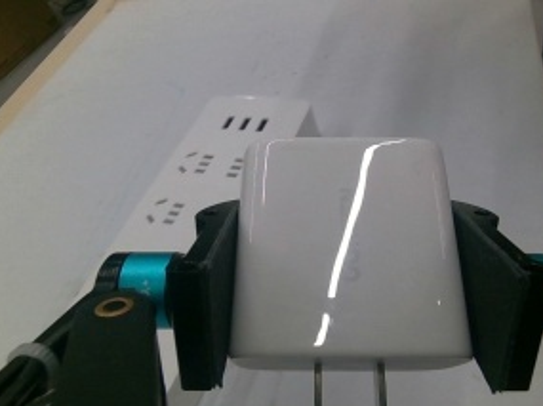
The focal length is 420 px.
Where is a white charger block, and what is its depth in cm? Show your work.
Pixel: (351, 296)
Opposite edges: (351, 140), (351, 368)
Span in the image = 368 - 140 = 228 px
Real span ~ 5.3 cm
Distance = focal length * real span / span in the image = 420 * 5.3 / 228 = 9.8 cm
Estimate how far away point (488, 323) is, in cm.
8.2
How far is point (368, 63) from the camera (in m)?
0.35
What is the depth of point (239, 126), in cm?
29.3
